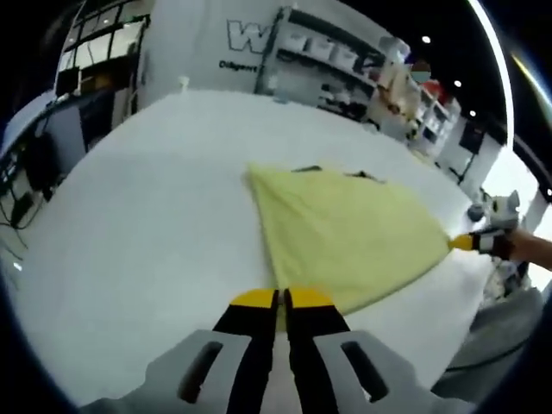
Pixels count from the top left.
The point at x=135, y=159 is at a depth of 17.5 cm.
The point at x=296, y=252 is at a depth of 16.1 cm.
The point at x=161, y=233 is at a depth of 13.2 cm.
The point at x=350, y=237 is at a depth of 19.1 cm.
